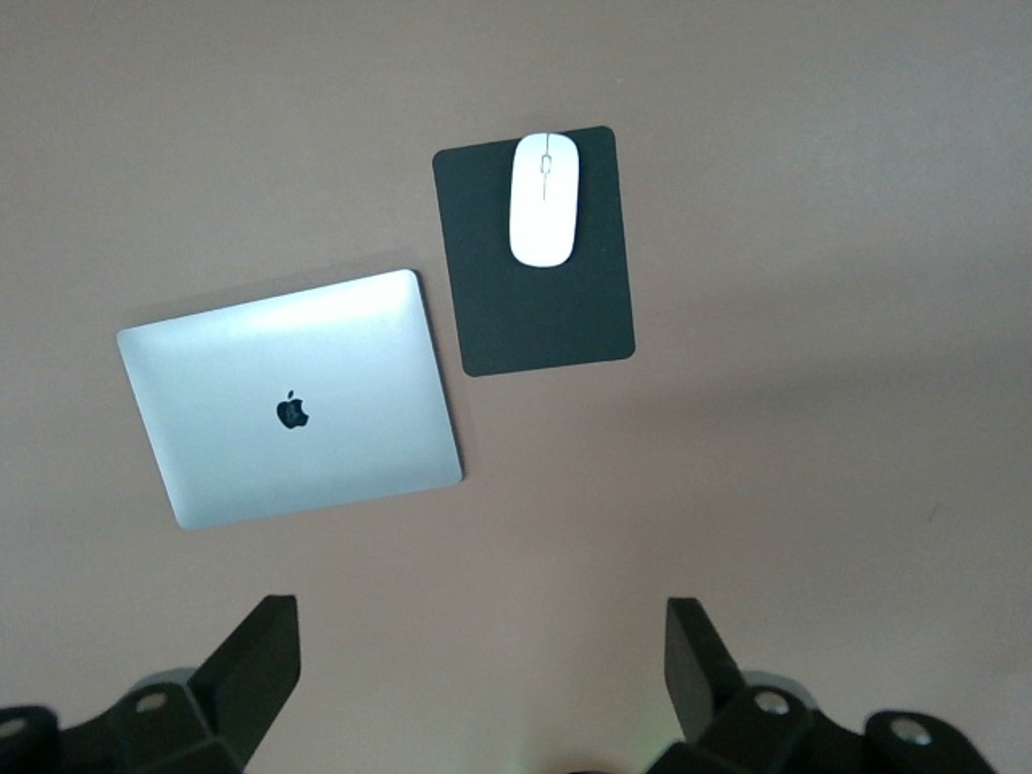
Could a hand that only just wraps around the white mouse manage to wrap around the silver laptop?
No
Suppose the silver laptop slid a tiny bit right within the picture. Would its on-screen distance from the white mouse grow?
No
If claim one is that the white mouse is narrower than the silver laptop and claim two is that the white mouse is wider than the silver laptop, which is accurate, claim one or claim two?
Claim one
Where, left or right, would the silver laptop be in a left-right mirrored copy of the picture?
Right
